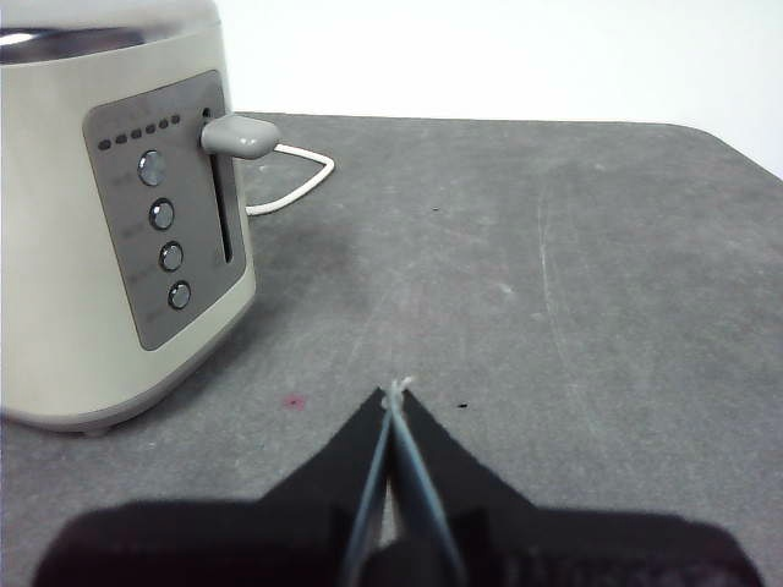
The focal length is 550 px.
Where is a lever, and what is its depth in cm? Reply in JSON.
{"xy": [233, 135], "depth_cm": 24.2}
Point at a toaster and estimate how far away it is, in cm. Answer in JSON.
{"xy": [129, 275], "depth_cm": 22.6}
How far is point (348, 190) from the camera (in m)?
0.520
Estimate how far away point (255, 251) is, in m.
0.417
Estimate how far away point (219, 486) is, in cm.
24.3
